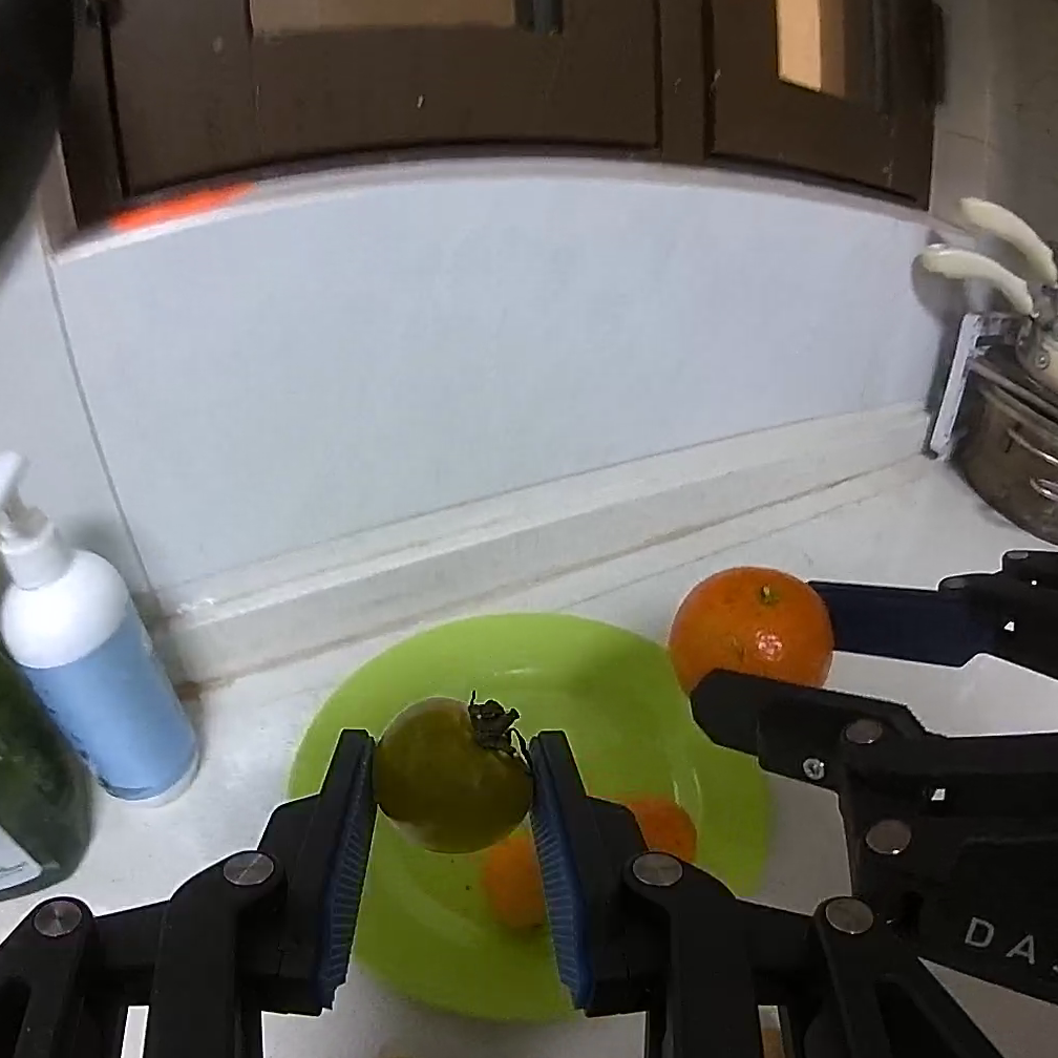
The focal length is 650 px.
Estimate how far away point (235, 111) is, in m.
0.255
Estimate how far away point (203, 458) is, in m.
0.298
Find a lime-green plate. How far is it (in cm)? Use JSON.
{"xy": [418, 965], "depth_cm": 21.7}
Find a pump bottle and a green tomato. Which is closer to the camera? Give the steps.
Pump bottle: at (92, 650), depth ≈ 22.6 cm
Green tomato: at (449, 776), depth ≈ 10.3 cm
Depths: 10.3 < 22.6
Answer: green tomato
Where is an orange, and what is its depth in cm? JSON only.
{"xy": [754, 629], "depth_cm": 13.4}
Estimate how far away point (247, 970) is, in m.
0.064
